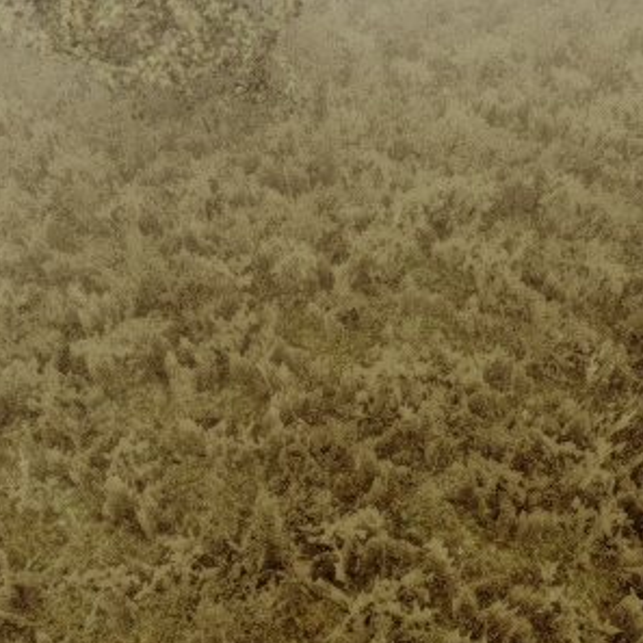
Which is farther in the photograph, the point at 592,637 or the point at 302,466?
the point at 302,466

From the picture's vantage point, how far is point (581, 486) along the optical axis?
4.83m

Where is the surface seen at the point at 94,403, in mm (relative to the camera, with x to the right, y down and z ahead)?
(-1859, 650, 5626)

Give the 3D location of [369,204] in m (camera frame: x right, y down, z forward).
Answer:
(0.46, -1.18, 6.82)

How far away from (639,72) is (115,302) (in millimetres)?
6526

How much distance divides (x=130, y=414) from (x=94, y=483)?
2.38 ft

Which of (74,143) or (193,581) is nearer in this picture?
(193,581)

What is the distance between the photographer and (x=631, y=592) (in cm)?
474

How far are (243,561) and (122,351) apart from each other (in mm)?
1975

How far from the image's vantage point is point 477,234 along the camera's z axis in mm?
6421

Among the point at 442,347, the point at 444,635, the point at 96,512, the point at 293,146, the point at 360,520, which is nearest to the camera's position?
the point at 444,635

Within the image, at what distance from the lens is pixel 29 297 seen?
20.6 feet

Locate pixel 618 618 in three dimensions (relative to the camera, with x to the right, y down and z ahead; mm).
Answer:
(1851, 1843, 4571)

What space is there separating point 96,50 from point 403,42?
4.33m

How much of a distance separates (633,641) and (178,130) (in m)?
6.11

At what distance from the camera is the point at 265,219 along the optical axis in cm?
647

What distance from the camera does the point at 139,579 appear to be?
15.1 feet

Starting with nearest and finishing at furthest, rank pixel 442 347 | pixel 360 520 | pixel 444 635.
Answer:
pixel 444 635 < pixel 360 520 < pixel 442 347

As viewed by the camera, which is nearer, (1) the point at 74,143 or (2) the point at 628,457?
(2) the point at 628,457

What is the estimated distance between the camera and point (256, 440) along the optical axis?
5.43 m

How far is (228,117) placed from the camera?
8150mm

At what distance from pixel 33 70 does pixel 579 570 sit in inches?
301

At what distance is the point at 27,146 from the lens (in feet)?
22.1
